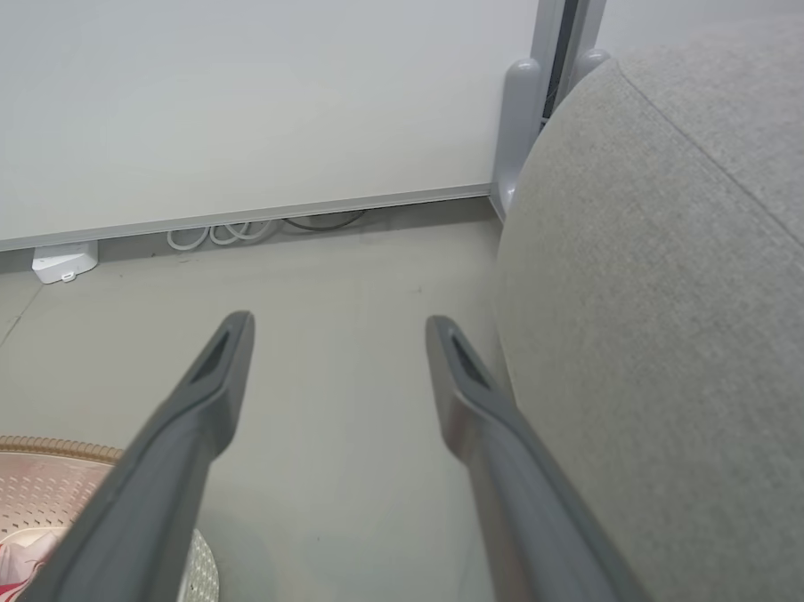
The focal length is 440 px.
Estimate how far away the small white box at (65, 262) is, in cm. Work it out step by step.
True size ~ 10.2 cm
Endpoints: (31, 267), (97, 259)
Size in pixels = sqrt((97 - 31)**2 + (267 - 259)**2) = 66 px
Distance = focal length * true size / size in pixels = 440 * 10.2 / 66 = 68.0 cm
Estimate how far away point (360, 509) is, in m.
0.412
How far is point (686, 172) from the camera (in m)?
0.177
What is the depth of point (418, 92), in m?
0.519
